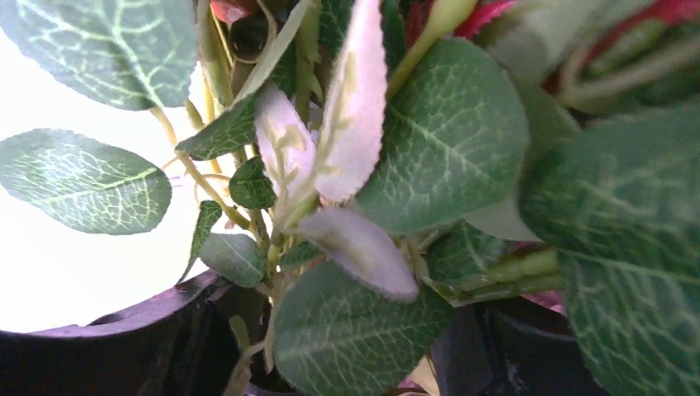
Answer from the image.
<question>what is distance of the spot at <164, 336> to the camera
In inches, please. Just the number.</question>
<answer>2.6</answer>
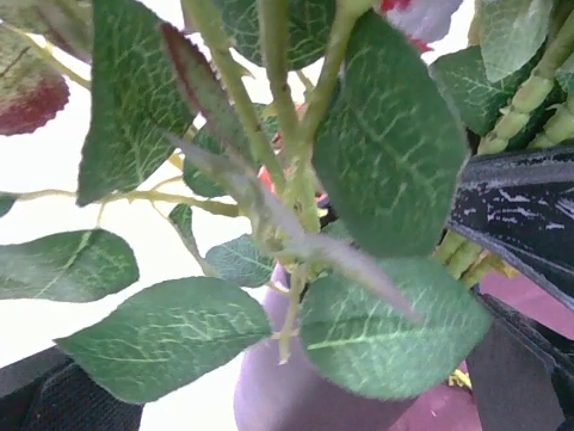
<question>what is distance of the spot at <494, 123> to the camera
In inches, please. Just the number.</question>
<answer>5.4</answer>
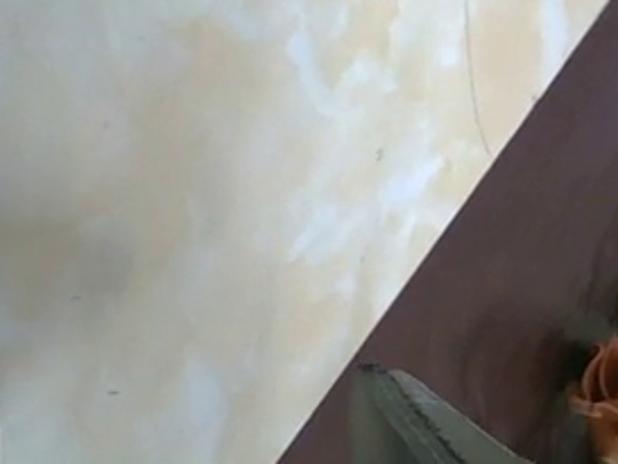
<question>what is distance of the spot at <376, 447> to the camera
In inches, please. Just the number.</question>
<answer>5.3</answer>
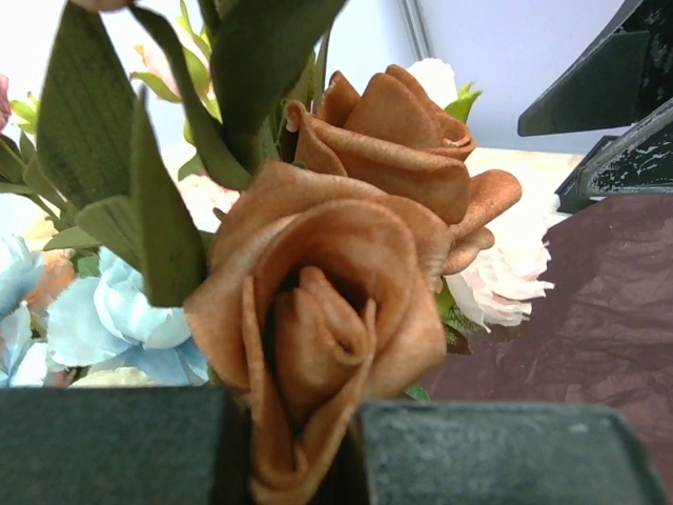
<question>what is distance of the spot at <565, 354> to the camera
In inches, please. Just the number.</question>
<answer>22.0</answer>
